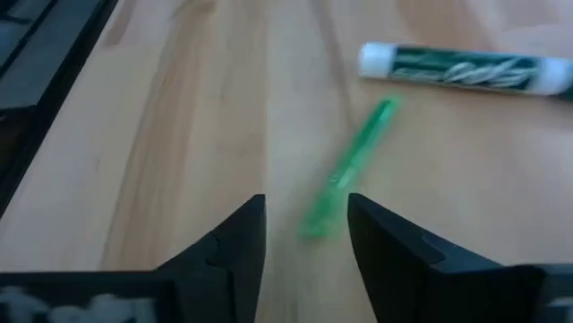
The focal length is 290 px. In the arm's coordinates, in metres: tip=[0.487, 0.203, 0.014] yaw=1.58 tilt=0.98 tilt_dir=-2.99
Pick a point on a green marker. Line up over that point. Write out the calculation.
Green marker: at (320, 219)
Where the gripper would land: (317, 222)
Offset right in the picture: about 0.002 m
Offset up in the picture: about 0.002 m
Picture right, in the arm's axes = (cos(yaw), sin(yaw)) = (cos(1.58), sin(1.58)) = (-0.009, 1.000)
Picture up, in the arm's axes = (-sin(yaw), cos(yaw)) = (-1.000, -0.009)
Move = offset right * picture right + offset up * picture up = 0.002 * (-0.009, 1.000) + 0.002 * (-1.000, -0.009) = (-0.002, 0.002) m
Target = tip + move = (0.487, 0.203) + (-0.002, 0.002) = (0.485, 0.205) m
Length of the move = sqrt((-0.002)^2 + 0.002^2) = 0.003 m
Already lined up (within 0.02 m)? 0.003 < 0.02, so yes
